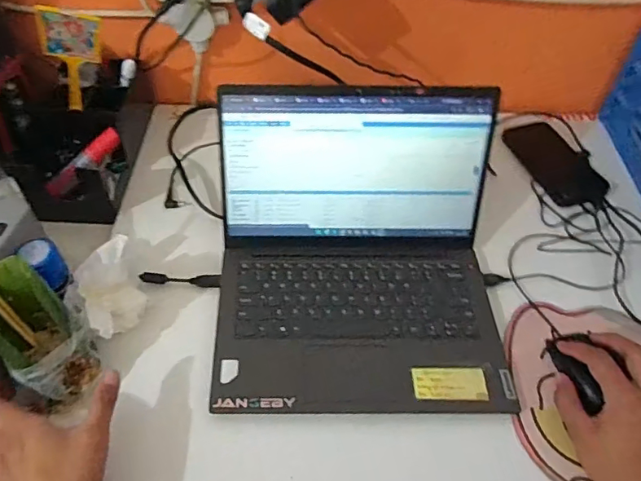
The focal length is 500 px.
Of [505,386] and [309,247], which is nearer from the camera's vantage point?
[505,386]

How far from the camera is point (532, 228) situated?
2.312ft

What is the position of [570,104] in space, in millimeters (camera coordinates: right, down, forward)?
(423, -231, 886)

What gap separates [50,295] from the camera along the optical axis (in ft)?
1.58

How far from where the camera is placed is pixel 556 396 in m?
0.55

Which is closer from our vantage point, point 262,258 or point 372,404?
point 372,404

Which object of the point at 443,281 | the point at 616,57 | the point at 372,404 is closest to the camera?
the point at 372,404

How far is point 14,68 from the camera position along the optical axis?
0.68 metres

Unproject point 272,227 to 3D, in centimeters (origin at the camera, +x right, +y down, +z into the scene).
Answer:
(-6.2, -1.6, 63.5)

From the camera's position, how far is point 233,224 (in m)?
0.63

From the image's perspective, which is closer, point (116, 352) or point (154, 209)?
point (116, 352)

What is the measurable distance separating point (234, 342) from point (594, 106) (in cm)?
70.4

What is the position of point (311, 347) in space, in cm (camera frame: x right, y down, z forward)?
(-1.1, 12.0, 56.1)

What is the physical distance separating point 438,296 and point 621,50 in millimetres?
494

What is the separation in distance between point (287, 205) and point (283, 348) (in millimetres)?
176

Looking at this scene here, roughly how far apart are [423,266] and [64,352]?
0.42 meters

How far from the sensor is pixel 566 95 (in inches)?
34.89

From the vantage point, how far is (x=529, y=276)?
66.2cm

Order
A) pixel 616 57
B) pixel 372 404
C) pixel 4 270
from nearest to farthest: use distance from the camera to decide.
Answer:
pixel 4 270
pixel 372 404
pixel 616 57

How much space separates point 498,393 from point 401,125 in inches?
12.34

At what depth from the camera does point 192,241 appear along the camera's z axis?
649 millimetres

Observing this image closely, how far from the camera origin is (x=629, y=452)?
18.69 inches

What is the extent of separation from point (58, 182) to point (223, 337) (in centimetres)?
35.3
